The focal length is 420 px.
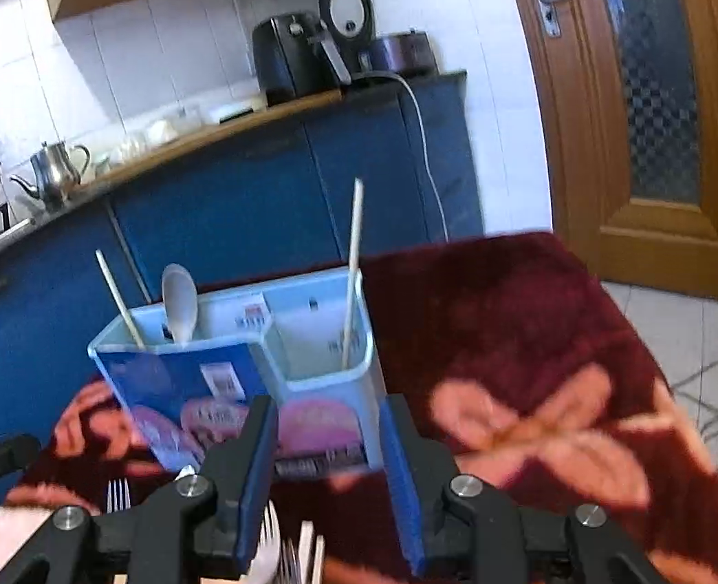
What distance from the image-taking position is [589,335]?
1.008 feet

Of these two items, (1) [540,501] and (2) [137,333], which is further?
(2) [137,333]

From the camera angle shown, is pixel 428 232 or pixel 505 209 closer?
pixel 428 232

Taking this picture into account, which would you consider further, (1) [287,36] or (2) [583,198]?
(2) [583,198]

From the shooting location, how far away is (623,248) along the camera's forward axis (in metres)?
1.231

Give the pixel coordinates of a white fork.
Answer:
[258,566]

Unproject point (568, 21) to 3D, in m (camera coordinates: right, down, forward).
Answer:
(0.655, -0.817, 0.975)

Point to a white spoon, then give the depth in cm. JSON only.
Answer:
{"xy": [179, 304], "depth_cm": 27.1}

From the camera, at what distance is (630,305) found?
1.212 metres

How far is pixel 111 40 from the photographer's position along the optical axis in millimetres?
911

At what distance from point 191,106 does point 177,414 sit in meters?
1.072

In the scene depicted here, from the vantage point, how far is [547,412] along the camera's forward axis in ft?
0.902

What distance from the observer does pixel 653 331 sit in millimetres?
1077

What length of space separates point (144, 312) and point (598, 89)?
134.1 centimetres

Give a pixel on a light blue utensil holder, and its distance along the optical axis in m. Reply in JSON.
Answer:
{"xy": [249, 372], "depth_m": 0.219}

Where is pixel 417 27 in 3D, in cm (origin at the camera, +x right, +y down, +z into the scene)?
(23.3, -96.8, 132.2)

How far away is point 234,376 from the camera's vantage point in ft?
0.723

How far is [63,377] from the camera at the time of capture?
57.3 centimetres

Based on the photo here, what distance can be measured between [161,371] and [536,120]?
1407 mm

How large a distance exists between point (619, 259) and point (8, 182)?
73.87 inches
